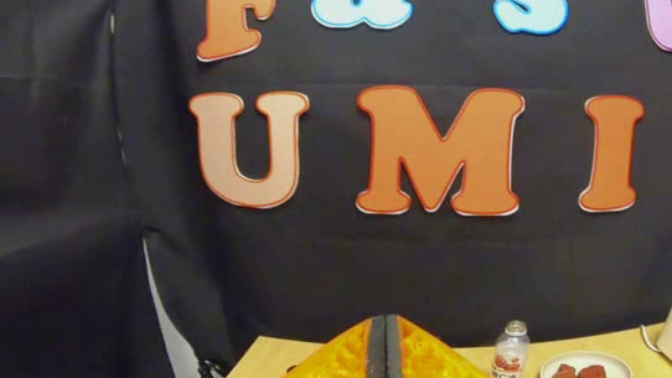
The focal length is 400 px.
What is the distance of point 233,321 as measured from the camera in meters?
1.183

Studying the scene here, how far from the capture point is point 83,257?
0.800 m

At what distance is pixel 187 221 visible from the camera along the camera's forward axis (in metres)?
1.078

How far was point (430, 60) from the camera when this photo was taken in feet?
2.625

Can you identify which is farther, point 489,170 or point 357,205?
point 357,205

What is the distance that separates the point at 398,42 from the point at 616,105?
541 millimetres

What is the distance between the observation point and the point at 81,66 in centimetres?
82.1

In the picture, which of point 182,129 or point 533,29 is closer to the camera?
point 533,29

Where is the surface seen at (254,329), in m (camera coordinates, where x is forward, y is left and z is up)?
(1.121, 0.252, -0.486)

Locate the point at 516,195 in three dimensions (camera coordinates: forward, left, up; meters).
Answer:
(0.814, -0.399, -0.023)

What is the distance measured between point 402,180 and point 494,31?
436 mm

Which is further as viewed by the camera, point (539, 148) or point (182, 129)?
point (182, 129)

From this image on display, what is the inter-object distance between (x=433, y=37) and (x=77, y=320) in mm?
1120

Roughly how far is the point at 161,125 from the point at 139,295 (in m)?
0.552

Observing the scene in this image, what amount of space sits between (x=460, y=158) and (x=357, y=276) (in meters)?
0.400

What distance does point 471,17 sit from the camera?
763 mm

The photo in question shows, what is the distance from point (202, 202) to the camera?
1.058m

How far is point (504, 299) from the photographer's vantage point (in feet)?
2.834

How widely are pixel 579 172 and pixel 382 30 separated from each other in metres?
0.584

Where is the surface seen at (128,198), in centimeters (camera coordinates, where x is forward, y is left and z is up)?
(100.3, 58.3, -4.5)

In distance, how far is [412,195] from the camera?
0.867 m
